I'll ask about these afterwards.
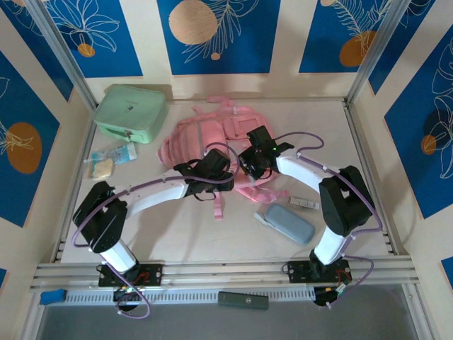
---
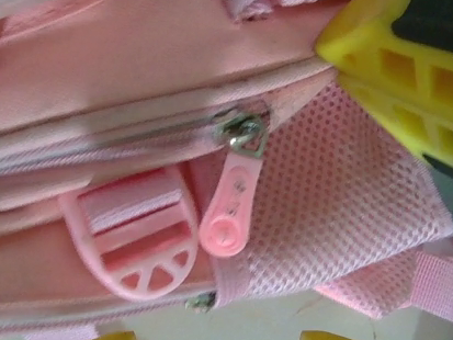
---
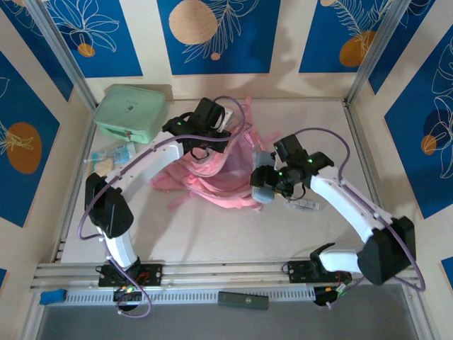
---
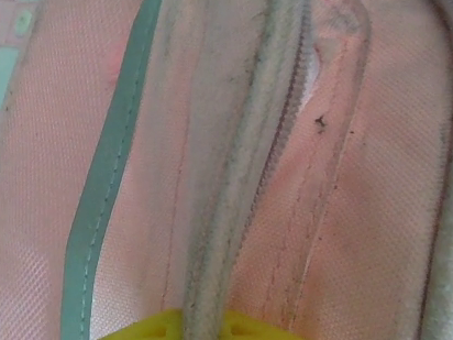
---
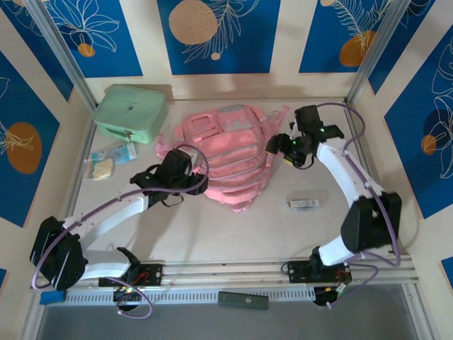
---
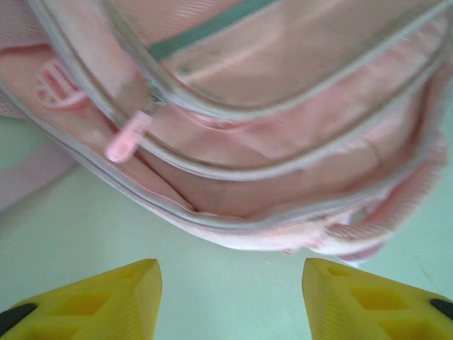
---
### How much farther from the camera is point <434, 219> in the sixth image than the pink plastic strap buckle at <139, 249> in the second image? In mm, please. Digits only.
166

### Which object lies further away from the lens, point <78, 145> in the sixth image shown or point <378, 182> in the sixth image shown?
point <378, 182> in the sixth image shown

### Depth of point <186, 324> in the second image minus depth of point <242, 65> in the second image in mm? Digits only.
64

